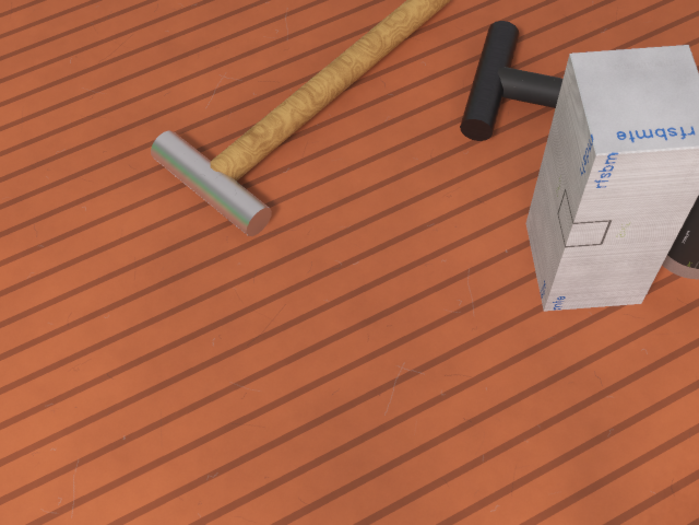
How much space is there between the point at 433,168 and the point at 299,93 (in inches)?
4.90

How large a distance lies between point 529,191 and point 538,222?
0.067m

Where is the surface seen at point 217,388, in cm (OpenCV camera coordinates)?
(-9.3, 8.9, 65.7)

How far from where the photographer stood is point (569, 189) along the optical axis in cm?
58.3

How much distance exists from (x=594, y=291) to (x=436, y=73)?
249mm

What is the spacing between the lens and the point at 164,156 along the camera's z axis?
0.735 metres

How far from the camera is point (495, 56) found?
2.537 ft

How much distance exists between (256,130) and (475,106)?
176mm

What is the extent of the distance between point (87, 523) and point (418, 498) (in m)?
0.217

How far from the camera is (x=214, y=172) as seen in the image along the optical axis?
72.1cm

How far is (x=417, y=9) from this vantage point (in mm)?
806

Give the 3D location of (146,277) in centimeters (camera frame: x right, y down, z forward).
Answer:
(-15.3, 1.1, 70.5)

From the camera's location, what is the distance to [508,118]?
0.773 metres

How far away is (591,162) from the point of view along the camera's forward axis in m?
0.531

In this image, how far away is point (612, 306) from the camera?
0.683 m

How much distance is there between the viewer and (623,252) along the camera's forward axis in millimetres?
616

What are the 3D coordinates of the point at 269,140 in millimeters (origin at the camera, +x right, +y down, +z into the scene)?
(-64, -97, 742)
